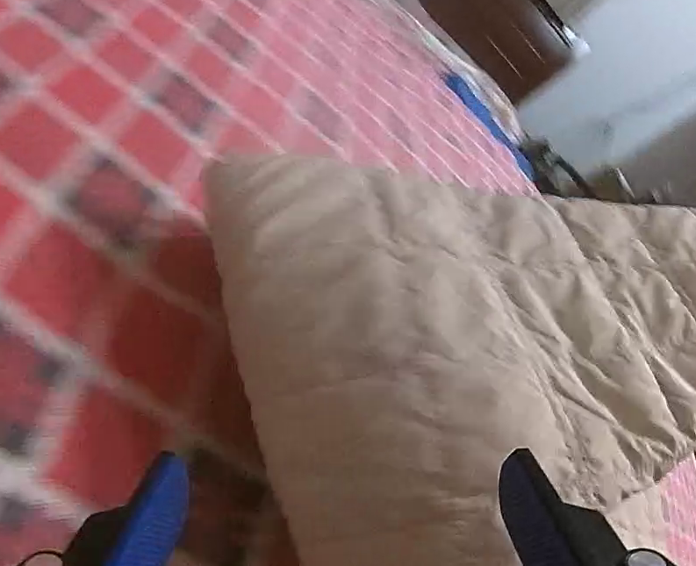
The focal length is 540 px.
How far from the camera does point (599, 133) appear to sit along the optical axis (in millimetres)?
3091

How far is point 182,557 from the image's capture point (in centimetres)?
16.9

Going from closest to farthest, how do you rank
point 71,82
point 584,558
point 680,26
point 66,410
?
point 584,558 < point 66,410 < point 71,82 < point 680,26

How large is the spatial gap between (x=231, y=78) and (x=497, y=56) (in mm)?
2915

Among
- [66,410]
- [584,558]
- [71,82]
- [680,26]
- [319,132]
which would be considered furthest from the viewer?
[680,26]

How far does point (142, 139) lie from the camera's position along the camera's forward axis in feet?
0.84

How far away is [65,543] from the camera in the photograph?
0.452 feet

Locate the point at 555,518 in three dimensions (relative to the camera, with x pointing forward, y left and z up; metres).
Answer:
(0.085, -0.037, -0.042)

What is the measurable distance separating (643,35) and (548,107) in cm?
78.9

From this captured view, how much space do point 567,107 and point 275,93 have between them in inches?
123.92

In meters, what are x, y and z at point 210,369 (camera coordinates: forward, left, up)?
(0.221, 0.058, -0.036)

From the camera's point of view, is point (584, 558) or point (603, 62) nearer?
point (584, 558)

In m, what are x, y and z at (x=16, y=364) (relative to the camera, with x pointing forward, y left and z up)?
(0.158, 0.113, -0.026)

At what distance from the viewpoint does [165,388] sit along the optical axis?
0.20m

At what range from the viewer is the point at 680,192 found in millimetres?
3070

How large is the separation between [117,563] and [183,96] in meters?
0.28

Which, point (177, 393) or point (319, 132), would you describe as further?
point (319, 132)

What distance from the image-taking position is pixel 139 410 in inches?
7.38

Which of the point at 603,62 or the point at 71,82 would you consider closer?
the point at 71,82

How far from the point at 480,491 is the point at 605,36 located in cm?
333.0

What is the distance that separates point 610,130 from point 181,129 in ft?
11.20

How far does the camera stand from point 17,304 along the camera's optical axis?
0.17m

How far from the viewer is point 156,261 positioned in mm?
227
